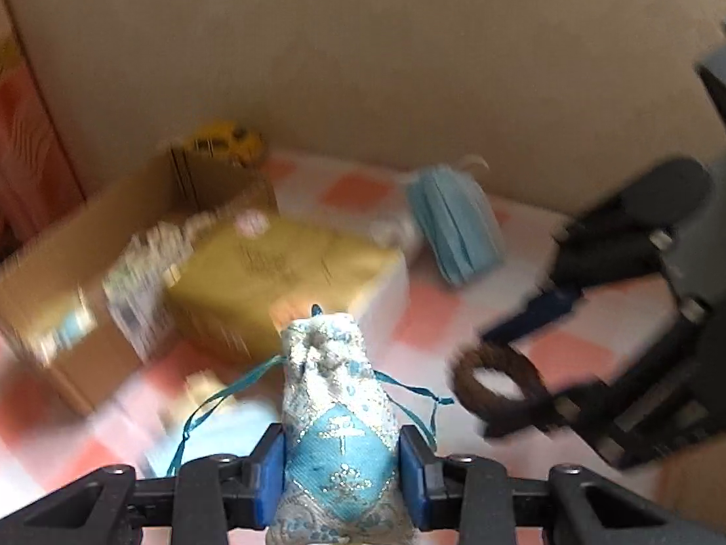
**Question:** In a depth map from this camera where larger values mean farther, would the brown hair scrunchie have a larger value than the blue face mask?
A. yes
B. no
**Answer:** B.

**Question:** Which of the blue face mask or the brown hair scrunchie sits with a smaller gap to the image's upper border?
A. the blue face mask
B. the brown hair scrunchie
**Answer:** A.

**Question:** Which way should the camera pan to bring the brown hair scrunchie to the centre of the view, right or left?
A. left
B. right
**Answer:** B.

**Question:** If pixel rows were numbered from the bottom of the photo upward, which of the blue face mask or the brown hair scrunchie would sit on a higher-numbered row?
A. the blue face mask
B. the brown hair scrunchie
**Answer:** A.

